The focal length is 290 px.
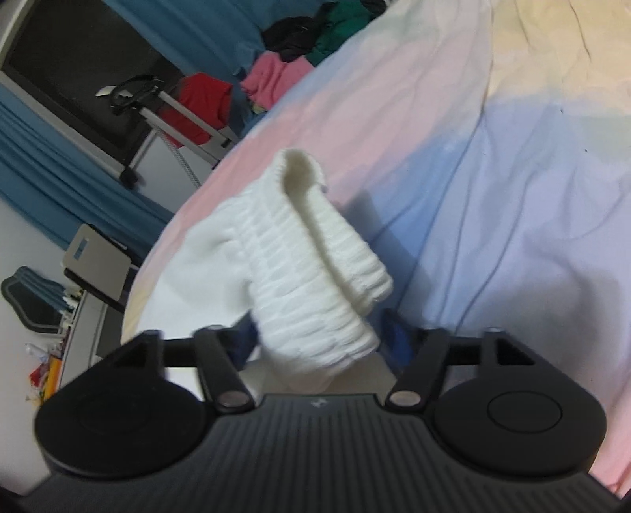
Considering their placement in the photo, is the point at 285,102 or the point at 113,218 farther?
the point at 113,218

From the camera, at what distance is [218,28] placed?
113.1cm

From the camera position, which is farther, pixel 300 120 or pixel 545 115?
pixel 300 120

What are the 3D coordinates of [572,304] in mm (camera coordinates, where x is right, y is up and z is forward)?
(134, -31, 113)

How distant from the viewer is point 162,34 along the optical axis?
3.375ft

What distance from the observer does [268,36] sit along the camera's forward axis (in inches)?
47.03

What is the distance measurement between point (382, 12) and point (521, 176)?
1.12m

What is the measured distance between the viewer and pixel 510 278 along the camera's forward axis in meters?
0.14

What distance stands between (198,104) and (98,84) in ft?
2.93

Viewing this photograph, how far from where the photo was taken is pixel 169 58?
43.82 inches

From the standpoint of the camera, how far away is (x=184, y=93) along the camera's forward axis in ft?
3.46

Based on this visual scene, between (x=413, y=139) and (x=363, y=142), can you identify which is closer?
(x=413, y=139)

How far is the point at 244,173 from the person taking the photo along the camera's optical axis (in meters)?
0.49

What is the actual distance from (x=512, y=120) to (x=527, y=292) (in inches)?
5.92

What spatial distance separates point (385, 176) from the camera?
0.26m

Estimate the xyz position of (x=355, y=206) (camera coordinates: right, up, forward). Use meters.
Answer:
(0.031, 0.037, 0.268)

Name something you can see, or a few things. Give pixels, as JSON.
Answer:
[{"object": "thick ribbed band", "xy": [315, 276]}]

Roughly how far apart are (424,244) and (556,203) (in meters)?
0.10
